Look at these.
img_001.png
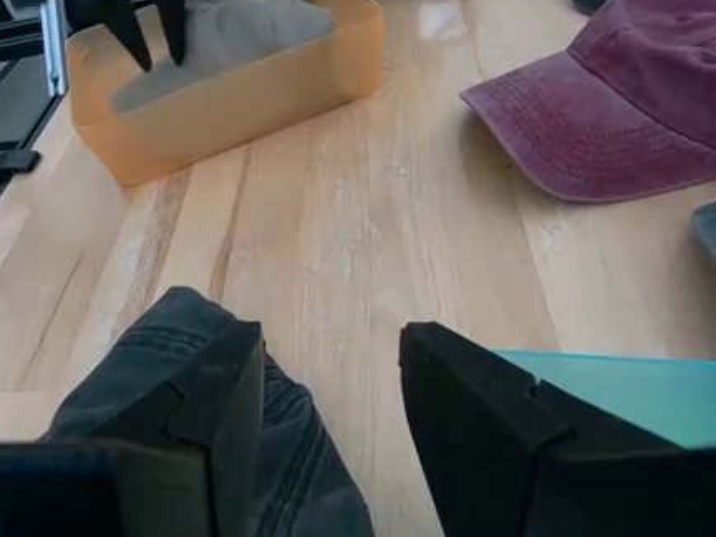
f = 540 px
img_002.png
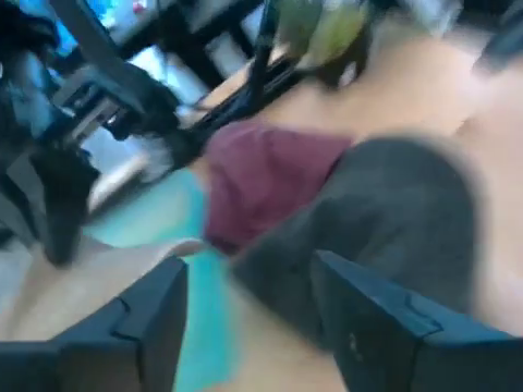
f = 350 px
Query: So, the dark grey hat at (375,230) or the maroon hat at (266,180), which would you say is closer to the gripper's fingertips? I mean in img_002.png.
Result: The dark grey hat
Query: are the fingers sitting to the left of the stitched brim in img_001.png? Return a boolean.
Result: True
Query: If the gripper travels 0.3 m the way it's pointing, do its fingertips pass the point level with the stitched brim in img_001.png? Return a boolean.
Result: True
